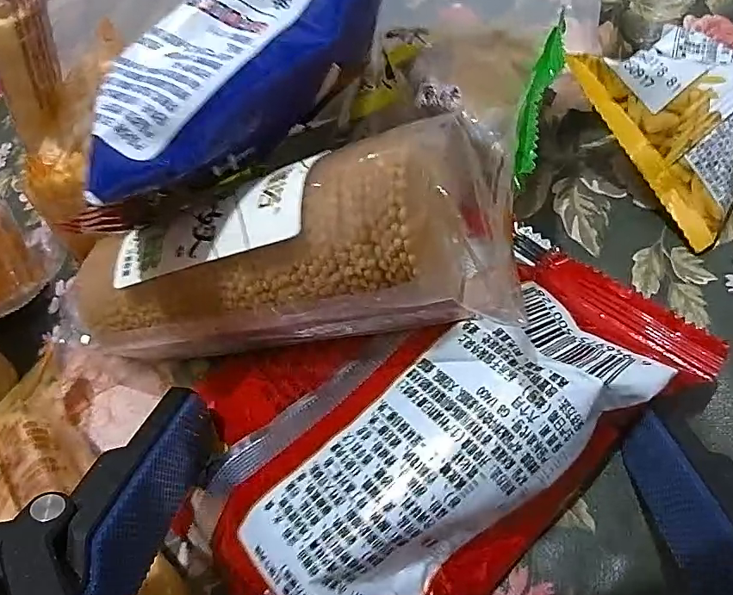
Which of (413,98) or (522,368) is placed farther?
(413,98)

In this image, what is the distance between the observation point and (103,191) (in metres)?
0.09

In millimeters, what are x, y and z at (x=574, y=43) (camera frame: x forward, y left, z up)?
(148, -66, 81)

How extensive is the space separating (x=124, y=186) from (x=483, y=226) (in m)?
0.07

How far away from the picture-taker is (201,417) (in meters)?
0.11

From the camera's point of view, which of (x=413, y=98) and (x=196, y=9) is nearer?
(x=196, y=9)

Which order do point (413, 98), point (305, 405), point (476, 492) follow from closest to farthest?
point (476, 492) < point (305, 405) < point (413, 98)

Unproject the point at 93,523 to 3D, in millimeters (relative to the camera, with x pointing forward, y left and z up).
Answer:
(70, 43, -36)

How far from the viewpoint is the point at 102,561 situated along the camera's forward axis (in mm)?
67

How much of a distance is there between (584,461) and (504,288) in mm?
37

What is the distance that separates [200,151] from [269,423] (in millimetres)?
55

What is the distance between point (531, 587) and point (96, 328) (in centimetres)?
11.4

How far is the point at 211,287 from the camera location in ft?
0.34

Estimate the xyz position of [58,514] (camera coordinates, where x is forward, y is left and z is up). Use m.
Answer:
(0.070, 0.050, -0.035)

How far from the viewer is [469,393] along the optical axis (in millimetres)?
89

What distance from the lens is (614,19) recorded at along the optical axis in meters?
0.16

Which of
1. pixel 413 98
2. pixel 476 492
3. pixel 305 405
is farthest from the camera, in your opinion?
pixel 413 98

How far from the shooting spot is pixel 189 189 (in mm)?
105

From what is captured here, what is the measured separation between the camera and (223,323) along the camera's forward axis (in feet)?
0.35

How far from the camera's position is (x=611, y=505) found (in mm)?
97

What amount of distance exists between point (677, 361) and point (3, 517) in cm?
15.8

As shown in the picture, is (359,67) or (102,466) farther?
(359,67)

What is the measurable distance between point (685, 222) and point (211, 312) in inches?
4.50
